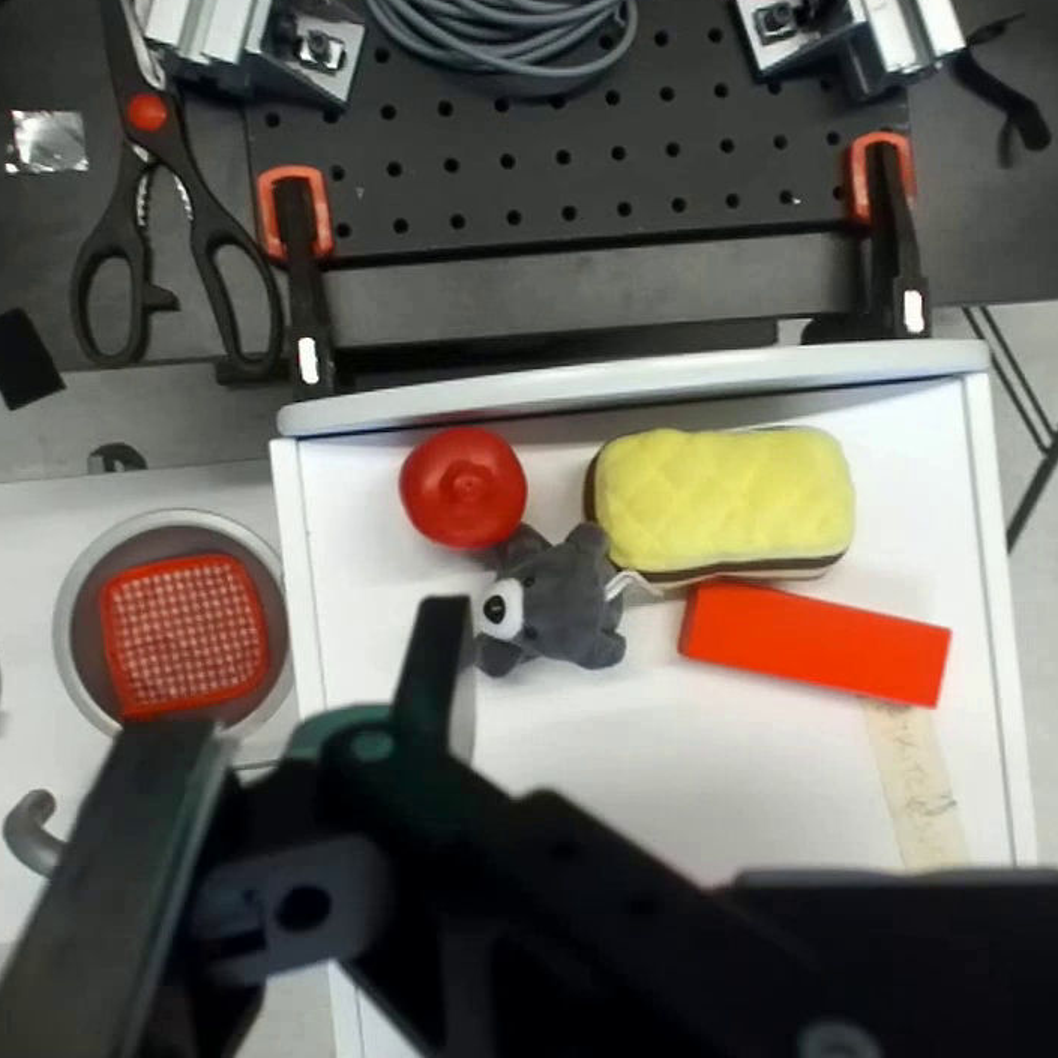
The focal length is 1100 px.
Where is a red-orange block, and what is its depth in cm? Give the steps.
Position in the image: (818, 641)
Edge pixels: (685, 613), (944, 670)
Apparent size = sqrt((944 - 685)^2 + (670 - 613)^2) = 265 px
Physical size: about 9.3 cm
Distance = focal length * physical size / apparent size = 1100 * 9.3 / 265 = 38.6 cm
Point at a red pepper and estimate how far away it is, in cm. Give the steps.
Position in the image: (462, 488)
Edge pixels: (399, 490), (527, 490)
Apparent size = 527 - 399 = 128 px
Physical size: about 3.9 cm
Distance = focal length * physical size / apparent size = 1100 * 3.9 / 128 = 33.5 cm
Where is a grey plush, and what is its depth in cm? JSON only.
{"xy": [560, 599], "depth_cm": 33.4}
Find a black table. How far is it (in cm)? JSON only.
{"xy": [583, 293], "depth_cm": 51.6}
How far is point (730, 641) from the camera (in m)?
0.377
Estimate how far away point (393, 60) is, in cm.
48.9
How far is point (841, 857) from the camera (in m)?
0.396
